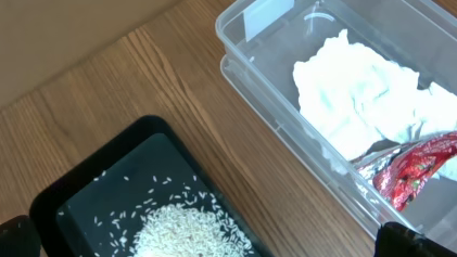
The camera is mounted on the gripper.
(1) remaining end effector advance to the napkin seen at (370, 100)?
Solution: 30.5 cm.
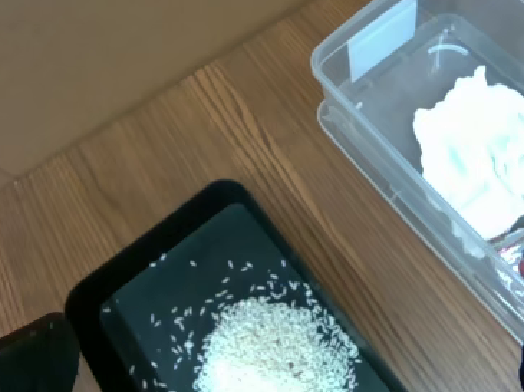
(2) remaining end effector advance to the napkin seen at (501, 152)?
Solution: 31.2 cm.
